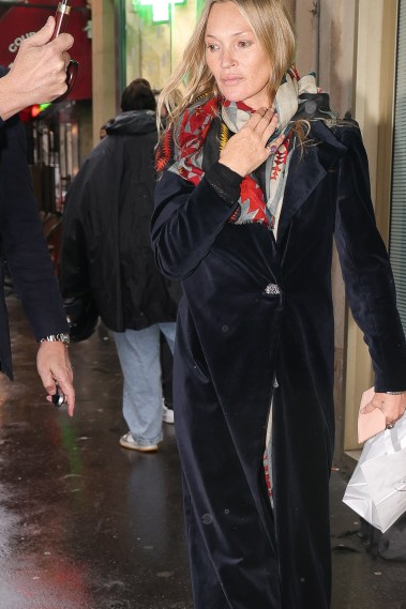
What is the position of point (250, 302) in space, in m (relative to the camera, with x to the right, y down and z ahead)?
(0.12, -0.01, 2.57)

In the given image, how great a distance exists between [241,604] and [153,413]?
357 centimetres

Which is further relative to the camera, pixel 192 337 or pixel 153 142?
pixel 153 142

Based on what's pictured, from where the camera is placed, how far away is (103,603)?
12.7 feet

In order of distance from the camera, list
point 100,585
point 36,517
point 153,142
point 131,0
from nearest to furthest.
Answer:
point 100,585, point 36,517, point 153,142, point 131,0

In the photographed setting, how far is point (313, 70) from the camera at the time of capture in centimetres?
592

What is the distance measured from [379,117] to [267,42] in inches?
112

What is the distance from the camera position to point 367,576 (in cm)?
407

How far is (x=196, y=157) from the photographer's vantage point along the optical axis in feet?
8.86

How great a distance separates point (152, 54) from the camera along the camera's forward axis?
11053 mm

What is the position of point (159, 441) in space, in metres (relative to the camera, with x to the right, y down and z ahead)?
(-0.27, 0.86, 6.29)

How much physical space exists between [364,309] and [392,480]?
28.0 inches

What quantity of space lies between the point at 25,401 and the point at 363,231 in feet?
17.3

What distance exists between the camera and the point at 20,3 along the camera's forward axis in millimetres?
14846

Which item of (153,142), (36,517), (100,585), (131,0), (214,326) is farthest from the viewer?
(131,0)

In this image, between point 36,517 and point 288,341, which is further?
point 36,517

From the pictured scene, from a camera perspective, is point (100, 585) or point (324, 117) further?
point (100, 585)

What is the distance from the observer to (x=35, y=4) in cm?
1514

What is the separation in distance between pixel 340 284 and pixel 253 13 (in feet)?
10.1

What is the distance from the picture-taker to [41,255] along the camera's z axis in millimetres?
3016

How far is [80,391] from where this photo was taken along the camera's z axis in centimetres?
796

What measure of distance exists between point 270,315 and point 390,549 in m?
2.02

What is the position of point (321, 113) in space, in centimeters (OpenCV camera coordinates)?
(32, -51, 266)
